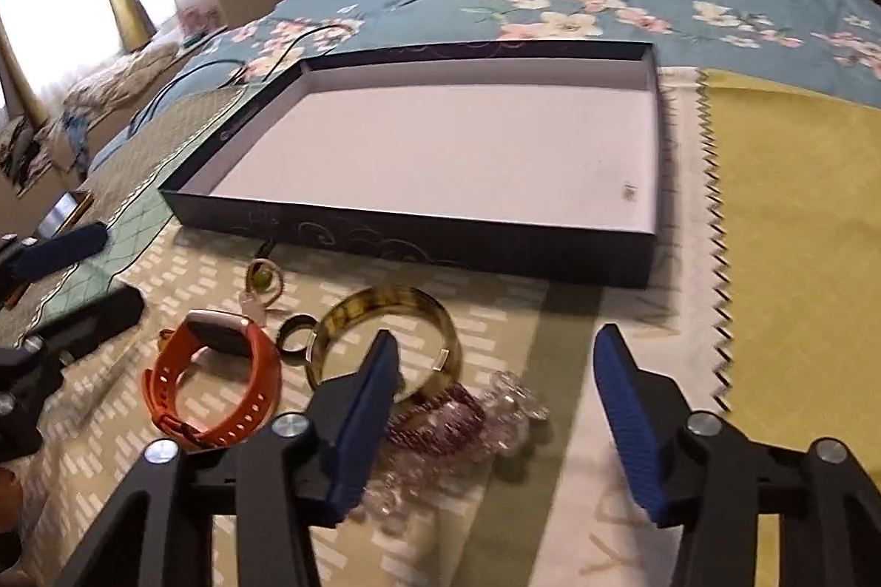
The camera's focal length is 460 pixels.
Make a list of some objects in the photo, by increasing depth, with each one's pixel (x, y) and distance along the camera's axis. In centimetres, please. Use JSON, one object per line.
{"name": "orange smartwatch", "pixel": [219, 330], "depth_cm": 16.7}
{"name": "black ring", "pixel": [293, 324], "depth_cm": 19.0}
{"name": "gold bangle", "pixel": [363, 305], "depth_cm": 19.1}
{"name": "shallow black box", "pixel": [535, 159], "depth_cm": 25.3}

